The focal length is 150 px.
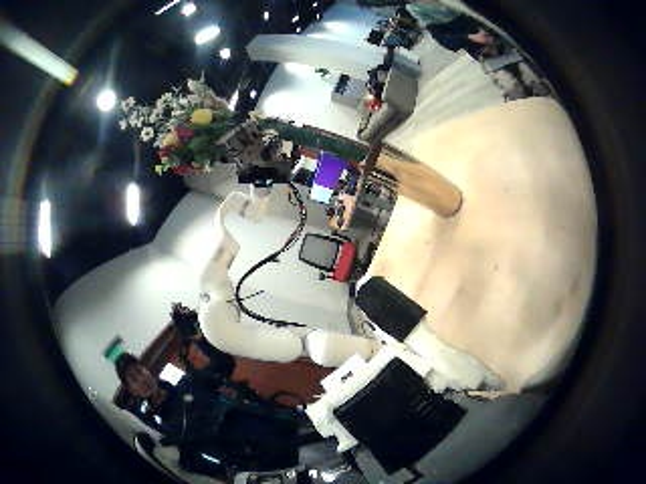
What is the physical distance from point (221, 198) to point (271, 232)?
4.440 ft

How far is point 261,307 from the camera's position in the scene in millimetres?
1862

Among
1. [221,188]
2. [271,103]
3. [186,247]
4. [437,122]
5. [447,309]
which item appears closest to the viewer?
[447,309]

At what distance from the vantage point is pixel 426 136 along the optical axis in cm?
50.7

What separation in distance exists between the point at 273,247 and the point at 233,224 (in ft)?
2.79

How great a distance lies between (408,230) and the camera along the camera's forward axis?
21.25 inches

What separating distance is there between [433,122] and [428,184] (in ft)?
6.37

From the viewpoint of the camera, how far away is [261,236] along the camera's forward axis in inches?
98.35

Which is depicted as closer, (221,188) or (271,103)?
(221,188)

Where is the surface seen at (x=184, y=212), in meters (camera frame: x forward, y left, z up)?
(2.286, 2.536, 0.492)

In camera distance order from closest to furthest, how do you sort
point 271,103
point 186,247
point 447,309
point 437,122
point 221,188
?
point 447,309 < point 437,122 < point 186,247 < point 221,188 < point 271,103

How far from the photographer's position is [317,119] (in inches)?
125.10

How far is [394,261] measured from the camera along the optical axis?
57.2 centimetres

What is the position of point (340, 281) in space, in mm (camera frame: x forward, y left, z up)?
(1696, -249, -488)

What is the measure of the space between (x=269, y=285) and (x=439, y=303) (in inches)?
83.22

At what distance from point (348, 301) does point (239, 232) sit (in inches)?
83.56

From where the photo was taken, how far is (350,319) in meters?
2.07

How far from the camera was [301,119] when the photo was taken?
3159mm

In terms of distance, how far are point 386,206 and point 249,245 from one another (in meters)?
2.06

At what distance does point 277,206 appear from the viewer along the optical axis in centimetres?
255.9

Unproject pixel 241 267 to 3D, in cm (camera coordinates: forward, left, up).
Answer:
(209.8, 114.1, -42.5)

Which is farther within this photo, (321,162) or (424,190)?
(321,162)

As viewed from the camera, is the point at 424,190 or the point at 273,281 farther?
the point at 273,281
